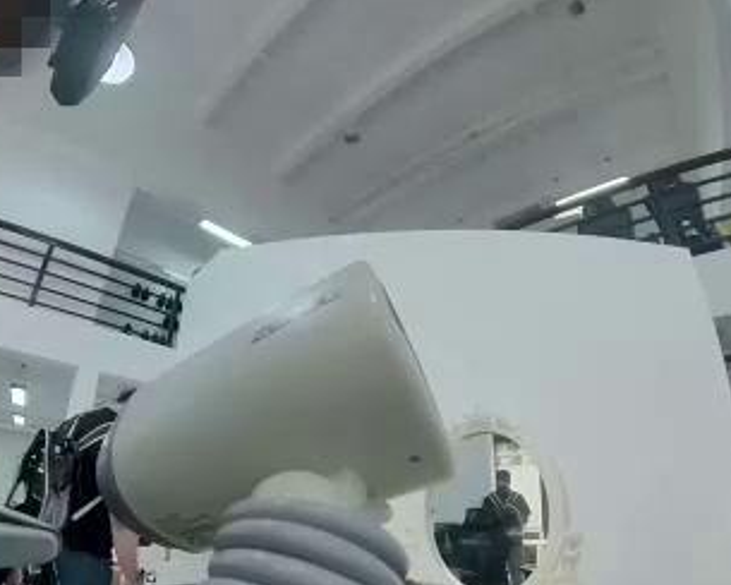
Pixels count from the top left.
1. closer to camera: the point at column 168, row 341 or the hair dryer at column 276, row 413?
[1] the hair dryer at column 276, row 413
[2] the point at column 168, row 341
[1] the hair dryer at column 276, row 413
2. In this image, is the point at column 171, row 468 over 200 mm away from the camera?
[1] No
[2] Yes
[1] No
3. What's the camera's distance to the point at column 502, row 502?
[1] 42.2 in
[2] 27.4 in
[1] 42.2 in
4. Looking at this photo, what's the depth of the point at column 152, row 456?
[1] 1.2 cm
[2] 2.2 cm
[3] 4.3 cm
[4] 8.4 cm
[4] 8.4 cm
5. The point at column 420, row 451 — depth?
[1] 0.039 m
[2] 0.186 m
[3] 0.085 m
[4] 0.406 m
[3] 0.085 m
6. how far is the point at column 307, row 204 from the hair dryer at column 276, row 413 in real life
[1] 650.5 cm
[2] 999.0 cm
[1] 650.5 cm
